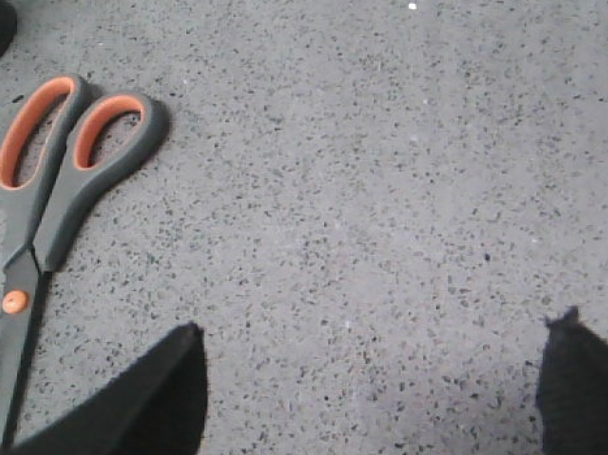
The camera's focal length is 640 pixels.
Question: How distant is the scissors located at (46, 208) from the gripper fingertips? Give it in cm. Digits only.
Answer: 22.9

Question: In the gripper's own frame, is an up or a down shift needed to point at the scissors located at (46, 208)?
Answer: down

